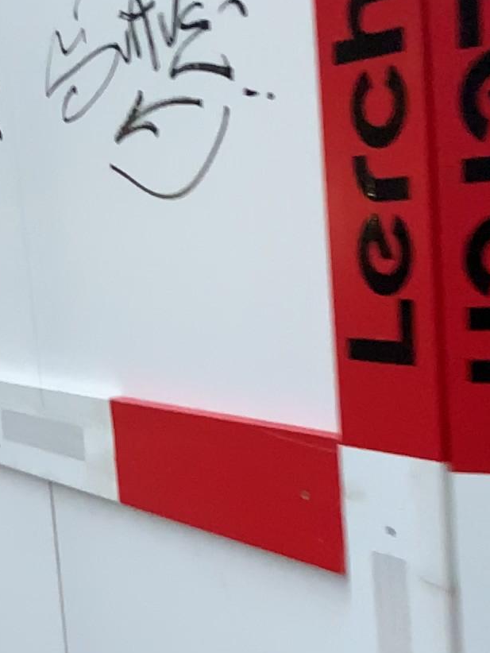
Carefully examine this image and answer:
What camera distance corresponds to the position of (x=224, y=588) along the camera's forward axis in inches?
60.3

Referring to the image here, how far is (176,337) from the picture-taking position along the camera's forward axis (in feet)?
5.11

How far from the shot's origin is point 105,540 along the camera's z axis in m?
1.79

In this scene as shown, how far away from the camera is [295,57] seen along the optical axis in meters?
1.27

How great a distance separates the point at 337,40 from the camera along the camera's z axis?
3.92 ft

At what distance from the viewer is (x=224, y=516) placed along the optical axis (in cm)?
148

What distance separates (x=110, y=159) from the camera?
1.64m

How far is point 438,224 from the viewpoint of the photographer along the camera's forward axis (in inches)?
44.1

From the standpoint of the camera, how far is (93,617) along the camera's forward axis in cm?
187
